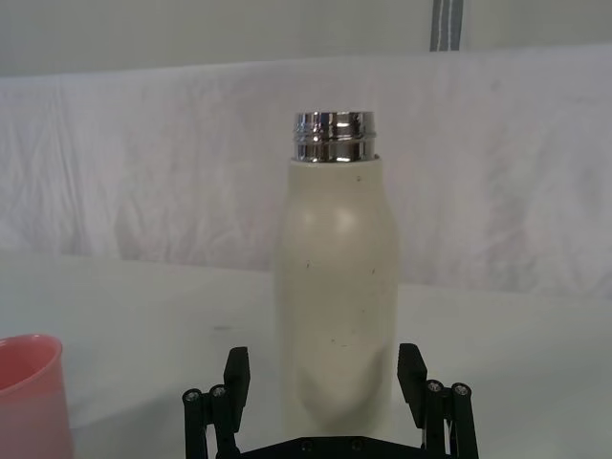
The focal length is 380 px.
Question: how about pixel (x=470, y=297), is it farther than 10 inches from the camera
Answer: Yes.

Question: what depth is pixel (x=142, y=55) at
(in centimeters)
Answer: 84.6 centimeters.

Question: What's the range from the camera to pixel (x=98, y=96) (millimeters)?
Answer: 630 millimeters.

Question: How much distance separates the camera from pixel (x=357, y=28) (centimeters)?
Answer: 72.2 centimeters.

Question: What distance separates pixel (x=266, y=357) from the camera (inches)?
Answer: 14.4 inches.

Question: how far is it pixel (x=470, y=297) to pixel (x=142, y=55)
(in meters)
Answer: 0.844 meters.

